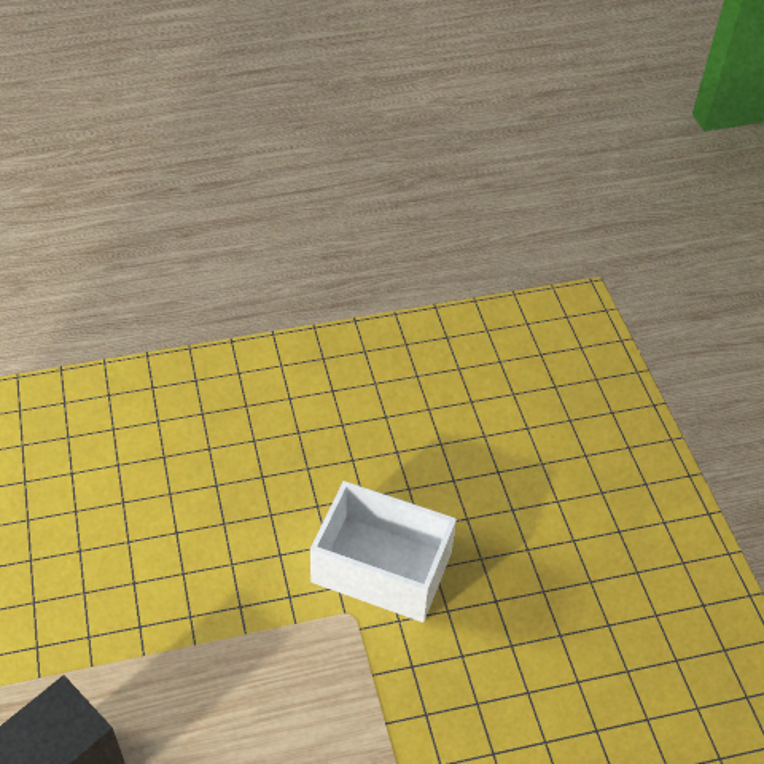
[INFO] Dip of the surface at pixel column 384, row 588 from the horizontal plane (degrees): 90 deg
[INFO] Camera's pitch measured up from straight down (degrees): 40 deg
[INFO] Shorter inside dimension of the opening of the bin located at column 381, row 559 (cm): 6.0 cm
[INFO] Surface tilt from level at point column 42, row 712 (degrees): 0 deg
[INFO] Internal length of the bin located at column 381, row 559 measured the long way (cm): 8.6 cm
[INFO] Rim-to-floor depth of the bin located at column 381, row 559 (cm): 4.5 cm
